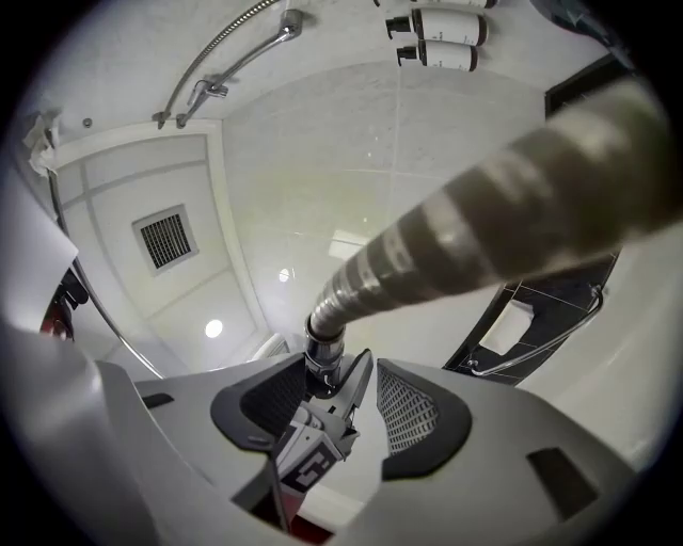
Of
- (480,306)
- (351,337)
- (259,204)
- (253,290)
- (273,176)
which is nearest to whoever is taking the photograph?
(480,306)

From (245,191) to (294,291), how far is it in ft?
1.797

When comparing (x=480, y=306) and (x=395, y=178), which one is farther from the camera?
(x=480, y=306)

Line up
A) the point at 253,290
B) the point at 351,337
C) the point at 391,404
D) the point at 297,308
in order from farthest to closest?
the point at 253,290, the point at 297,308, the point at 351,337, the point at 391,404

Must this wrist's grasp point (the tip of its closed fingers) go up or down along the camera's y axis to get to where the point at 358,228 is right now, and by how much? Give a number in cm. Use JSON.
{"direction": "up", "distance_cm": 21.2}

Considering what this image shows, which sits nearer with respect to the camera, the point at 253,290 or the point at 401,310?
the point at 401,310

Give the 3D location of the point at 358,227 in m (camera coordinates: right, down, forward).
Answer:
(0.048, -0.162, 0.509)

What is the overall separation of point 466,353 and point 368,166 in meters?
0.800

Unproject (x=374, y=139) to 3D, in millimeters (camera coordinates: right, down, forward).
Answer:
(83, -375, 354)

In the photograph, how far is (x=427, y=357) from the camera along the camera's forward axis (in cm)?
66.3

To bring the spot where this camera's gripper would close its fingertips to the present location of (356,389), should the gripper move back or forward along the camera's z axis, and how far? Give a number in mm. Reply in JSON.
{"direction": "forward", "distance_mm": 61}

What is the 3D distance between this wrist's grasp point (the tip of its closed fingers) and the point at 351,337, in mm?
756

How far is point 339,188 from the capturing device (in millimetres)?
466

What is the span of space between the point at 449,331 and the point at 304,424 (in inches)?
24.45

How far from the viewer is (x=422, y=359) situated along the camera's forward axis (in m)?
0.685

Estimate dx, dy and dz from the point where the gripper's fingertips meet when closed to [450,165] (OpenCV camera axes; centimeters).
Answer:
(27.7, -33.3, 20.6)

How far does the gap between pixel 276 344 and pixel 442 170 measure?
3.824 feet

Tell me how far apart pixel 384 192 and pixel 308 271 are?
447 mm

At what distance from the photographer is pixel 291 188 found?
531 mm

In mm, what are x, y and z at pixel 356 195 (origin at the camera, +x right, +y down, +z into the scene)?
(42, -248, 457)

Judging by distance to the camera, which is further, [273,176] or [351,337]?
[351,337]

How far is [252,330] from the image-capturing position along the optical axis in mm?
1163

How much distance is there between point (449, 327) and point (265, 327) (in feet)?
4.180

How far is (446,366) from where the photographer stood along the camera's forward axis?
0.634 m

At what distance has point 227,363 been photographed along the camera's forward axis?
0.944 meters

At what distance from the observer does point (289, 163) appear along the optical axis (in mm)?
485

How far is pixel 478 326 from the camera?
0.479m
